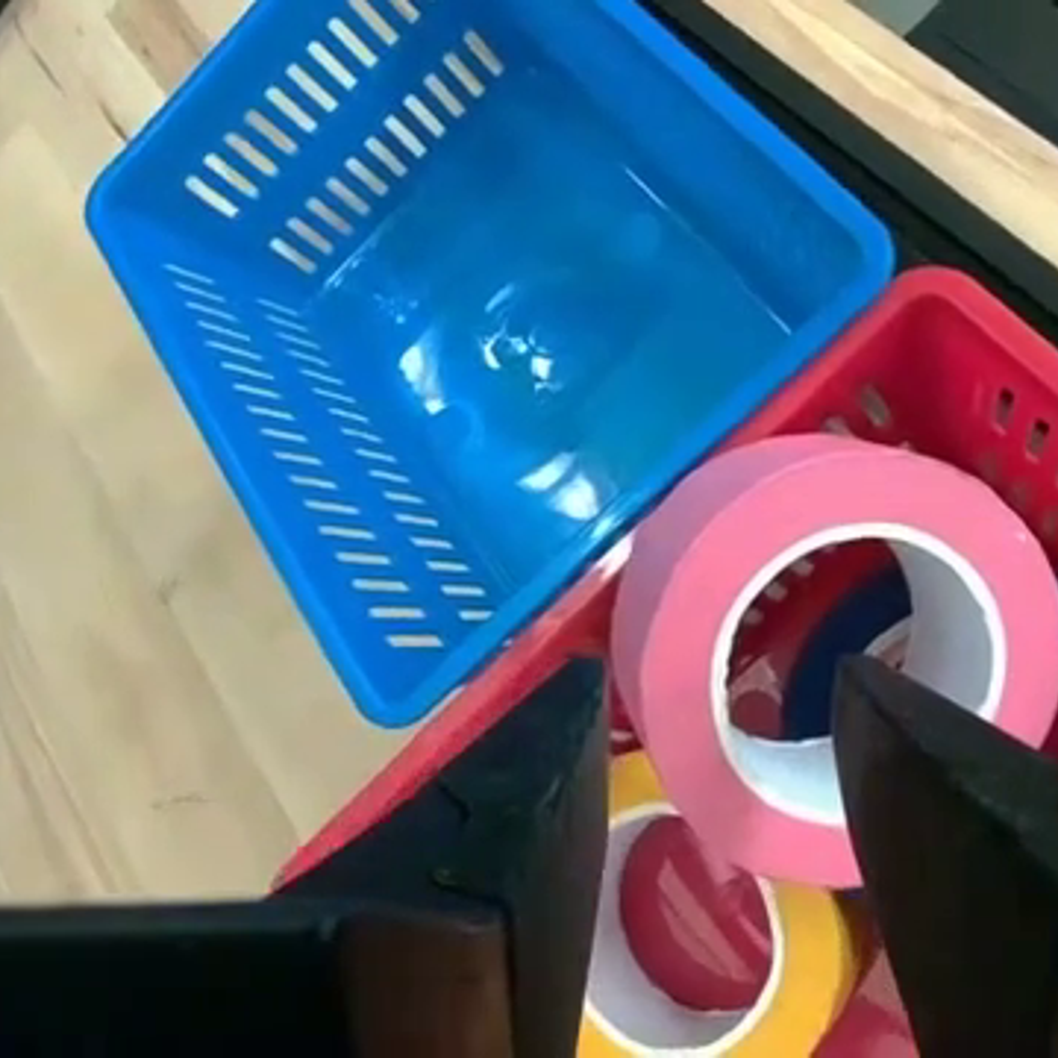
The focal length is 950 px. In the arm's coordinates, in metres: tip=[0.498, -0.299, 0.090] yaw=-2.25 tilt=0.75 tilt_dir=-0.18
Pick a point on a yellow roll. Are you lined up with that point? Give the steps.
Yellow roll: pixel (812, 971)
Going straight down, the gripper lands at: (876, 735)
Error right in the image ≈ -0.008 m
Error up in the image ≈ -0.039 m
Image right, in the arm's axes = (cos(yaw), sin(yaw)) = (cos(-2.25), sin(-2.25)) = (-0.628, -0.778)
Image up, in the arm's axes = (-sin(yaw), cos(yaw)) = (0.778, -0.628)
Move = error right × image right + error up × image up = -0.008 × (-0.628, -0.778) + (-0.039) × (0.778, -0.628) = (-0.025, 0.031) m
New position = tip + move = (0.498, -0.299) + (-0.025, 0.031) = (0.473, -0.268) m
Length of the move = √((-0.025)² + 0.031²) = 0.040 m
Lined up (within 0.02 m)? 0.040 ≥ 0.02, so no
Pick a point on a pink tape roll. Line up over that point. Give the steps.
Pink tape roll: pixel (797, 495)
Going straight down, the gripper lands at: (876, 735)
Error right in the image ≈ 0.006 m (measured parallel to the ground, though from here the point appears left of the landing spot)
Error up in the image ≈ 0.026 m
Image right, in the arm's axes = (cos(yaw), sin(yaw)) = (cos(-2.25), sin(-2.25)) = (-0.628, -0.778)
Image up, in the arm's axes = (-sin(yaw), cos(yaw)) = (0.778, -0.628)
Move = error right × image right + error up × image up = 0.006 × (-0.628, -0.778) + 0.026 × (0.778, -0.628) = (0.016, -0.021) m
New position = tip + move = (0.498, -0.299) + (0.016, -0.021) = (0.514, -0.320) m
Length of the move = √(0.016² + (-0.021)²) = 0.026 m
Lined up already (within 0.02 m)? 0.026 ≥ 0.02, so no
